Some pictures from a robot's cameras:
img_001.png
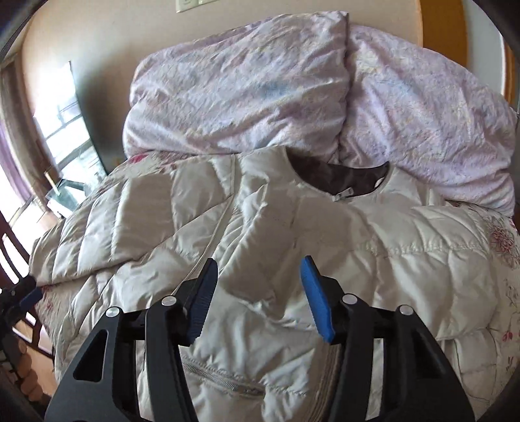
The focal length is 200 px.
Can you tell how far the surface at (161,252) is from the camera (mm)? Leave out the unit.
219

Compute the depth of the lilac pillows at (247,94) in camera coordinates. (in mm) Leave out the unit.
370

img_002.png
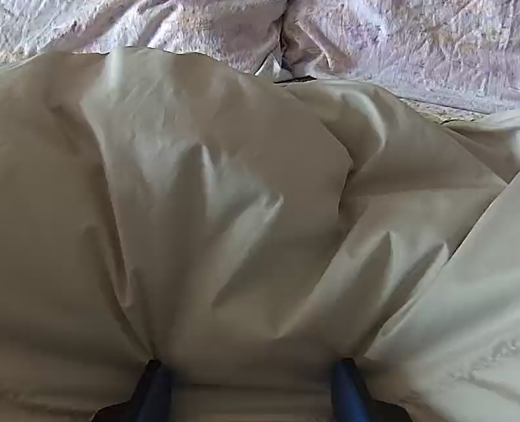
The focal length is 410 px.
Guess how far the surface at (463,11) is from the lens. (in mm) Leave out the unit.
332

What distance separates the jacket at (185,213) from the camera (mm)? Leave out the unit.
102

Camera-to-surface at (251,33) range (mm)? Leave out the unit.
372

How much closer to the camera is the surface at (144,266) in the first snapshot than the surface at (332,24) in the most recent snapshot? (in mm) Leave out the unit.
174

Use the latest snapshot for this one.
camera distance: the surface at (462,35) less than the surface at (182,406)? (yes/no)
No

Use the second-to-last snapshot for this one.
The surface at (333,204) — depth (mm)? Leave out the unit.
259

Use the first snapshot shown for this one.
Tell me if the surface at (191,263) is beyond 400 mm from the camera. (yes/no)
No

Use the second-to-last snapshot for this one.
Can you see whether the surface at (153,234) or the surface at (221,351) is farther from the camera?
surface at (153,234)

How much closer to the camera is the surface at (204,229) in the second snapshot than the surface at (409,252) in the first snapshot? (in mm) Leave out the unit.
95

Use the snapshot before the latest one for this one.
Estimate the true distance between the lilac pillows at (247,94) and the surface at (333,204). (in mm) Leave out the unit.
290

